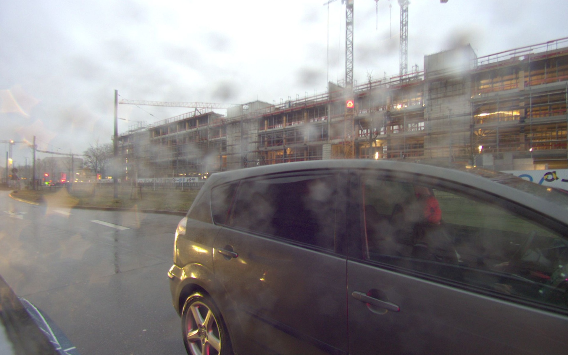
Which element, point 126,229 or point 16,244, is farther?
point 126,229

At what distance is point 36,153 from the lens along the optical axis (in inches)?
2117

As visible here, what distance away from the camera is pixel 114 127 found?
27118 mm

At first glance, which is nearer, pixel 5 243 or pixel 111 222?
pixel 5 243

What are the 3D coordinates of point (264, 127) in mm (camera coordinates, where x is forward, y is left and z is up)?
(67538, 3453, 10776)

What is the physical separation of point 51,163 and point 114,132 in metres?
25.1

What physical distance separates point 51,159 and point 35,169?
14.9 m

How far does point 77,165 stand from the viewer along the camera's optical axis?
3764 centimetres

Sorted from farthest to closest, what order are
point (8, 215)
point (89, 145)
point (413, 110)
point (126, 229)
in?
point (413, 110) > point (89, 145) > point (8, 215) > point (126, 229)

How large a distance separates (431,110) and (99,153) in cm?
4219

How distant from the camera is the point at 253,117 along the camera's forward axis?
65197 mm

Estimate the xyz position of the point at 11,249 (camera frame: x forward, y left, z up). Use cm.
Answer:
(647, 587, -156)

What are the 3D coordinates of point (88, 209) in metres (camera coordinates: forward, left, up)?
(14.97, 9.68, -1.61)

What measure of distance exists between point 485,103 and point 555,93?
24.6 feet

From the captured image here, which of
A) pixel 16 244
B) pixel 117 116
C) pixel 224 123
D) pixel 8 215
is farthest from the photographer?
pixel 224 123

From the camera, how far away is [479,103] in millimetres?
36386

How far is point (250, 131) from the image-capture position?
6733cm

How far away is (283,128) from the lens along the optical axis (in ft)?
199

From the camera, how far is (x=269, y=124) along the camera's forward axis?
68.8 meters

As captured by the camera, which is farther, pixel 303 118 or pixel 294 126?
pixel 303 118

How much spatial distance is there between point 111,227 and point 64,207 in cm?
931

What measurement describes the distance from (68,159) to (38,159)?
1994 cm

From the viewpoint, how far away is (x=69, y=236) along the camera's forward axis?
7.93m
